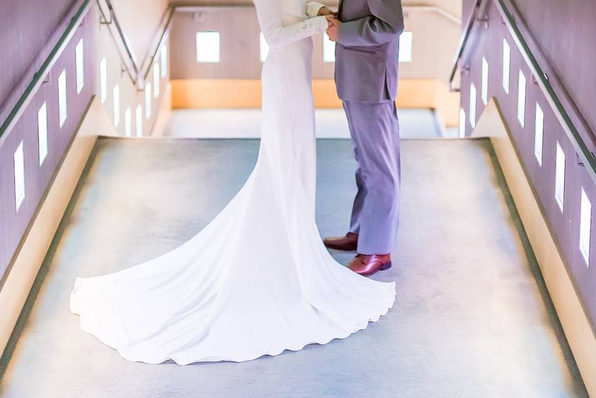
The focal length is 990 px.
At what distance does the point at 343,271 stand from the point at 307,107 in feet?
2.57

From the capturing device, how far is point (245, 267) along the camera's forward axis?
14.4 ft

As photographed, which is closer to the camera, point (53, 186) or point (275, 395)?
point (275, 395)

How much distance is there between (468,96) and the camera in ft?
24.9

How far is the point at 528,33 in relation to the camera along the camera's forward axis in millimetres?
5226

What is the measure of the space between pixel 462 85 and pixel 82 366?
4.62m

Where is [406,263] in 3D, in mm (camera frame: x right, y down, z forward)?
(549, 328, 5000)

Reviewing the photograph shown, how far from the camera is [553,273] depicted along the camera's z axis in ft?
15.1

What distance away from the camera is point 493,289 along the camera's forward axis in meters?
4.71

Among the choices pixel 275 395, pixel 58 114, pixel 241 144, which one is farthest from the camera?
pixel 241 144

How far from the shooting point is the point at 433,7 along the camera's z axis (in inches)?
435

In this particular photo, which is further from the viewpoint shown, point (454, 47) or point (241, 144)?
point (454, 47)

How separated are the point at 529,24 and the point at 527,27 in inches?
1.2

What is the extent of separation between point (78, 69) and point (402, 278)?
2552 millimetres

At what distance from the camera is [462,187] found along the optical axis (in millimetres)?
5788

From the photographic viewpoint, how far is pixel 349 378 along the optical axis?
392cm

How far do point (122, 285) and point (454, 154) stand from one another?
249 cm

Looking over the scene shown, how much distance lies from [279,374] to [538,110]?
2154mm

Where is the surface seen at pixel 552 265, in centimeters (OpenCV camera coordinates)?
(119, 31, 463)

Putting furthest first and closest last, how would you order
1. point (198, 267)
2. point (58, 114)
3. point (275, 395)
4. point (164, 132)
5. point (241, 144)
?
point (164, 132)
point (241, 144)
point (58, 114)
point (198, 267)
point (275, 395)

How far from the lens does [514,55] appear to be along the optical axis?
586cm

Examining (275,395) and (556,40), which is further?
(556,40)

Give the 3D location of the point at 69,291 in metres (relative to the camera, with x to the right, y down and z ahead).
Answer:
(-1.08, 0.44, 4.68)
